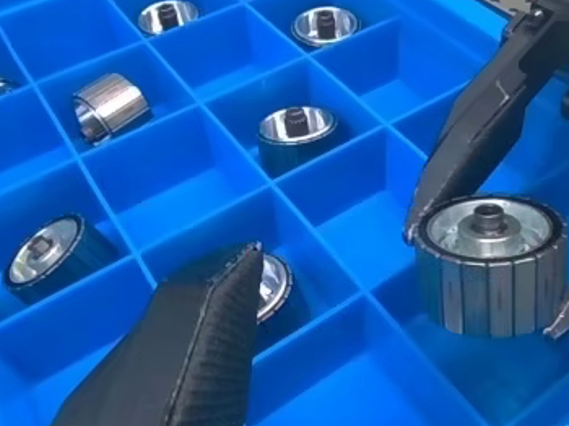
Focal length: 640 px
What's the distance to the held roller at [488, 264] from the camera position (metres)? Reply in plain English.
=> The held roller at [488, 264] has a depth from the camera of 0.141 metres.
Any idea how far the spot at [319, 124] is from the held roller at [488, 264] (metres)? Reply in plain English.
=> Going straight from the spot at [319, 124] to the held roller at [488, 264] covers 0.133 metres.
How far from the camera would you say the spot at [291, 109] is (metres)? Reply in plain English.
=> Relative to the camera, the spot at [291, 109] sits at a depth of 0.265 metres.
Which object, the spot at [319, 124] or the spot at [5, 329], has more distance to the camera? Reply in plain English.
=> Of the spot at [319, 124] and the spot at [5, 329], the more distant from the viewpoint is the spot at [319, 124].
Does the spot at [152, 369] fall at a range of less than 0.1 metres from the camera?
=> yes
Need to know the nearer one: the spot at [368, 156] or the spot at [186, 303]. Reply in plain English.
=> Of the spot at [368, 156] and the spot at [186, 303], the one in front from the camera's view is the spot at [186, 303].
What distance separates the spot at [443, 239] from the camera (metres)? Reply in plain English.
=> The distance from the camera to the spot at [443, 239] comes out to 0.154 metres.
Not the pixel distance, the real one: how far is the spot at [186, 303] from the spot at [368, 156] (metres)? Reply in plain English.
=> The direct distance between the spot at [186, 303] and the spot at [368, 156] works out to 0.174 metres.
